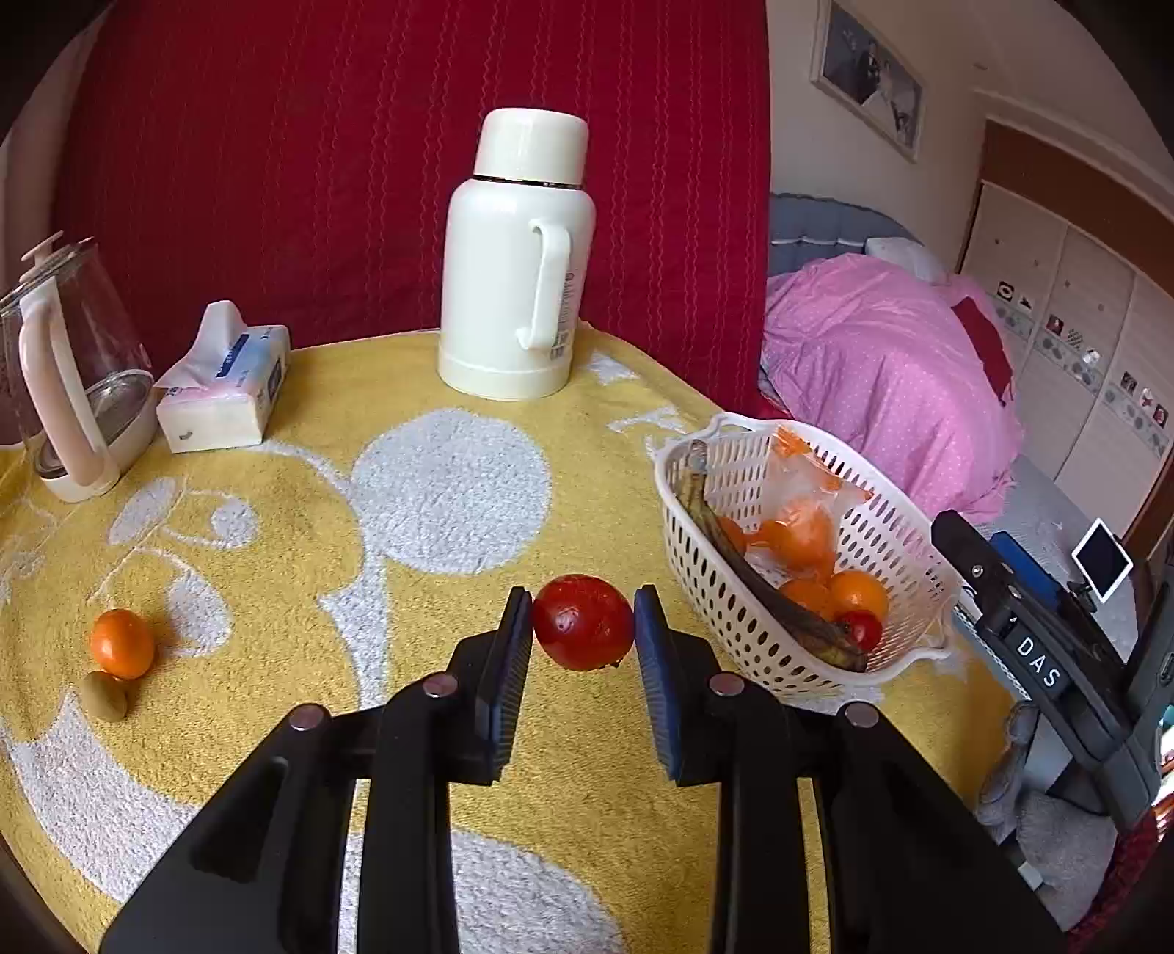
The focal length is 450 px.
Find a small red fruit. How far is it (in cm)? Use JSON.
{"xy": [585, 627], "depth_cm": 11.6}
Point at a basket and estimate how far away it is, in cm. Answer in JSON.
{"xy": [886, 531], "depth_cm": 24.4}
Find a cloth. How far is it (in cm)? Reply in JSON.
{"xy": [866, 356], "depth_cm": 96.1}
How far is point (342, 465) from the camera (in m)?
0.274
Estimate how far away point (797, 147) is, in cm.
123.8
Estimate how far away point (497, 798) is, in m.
0.147
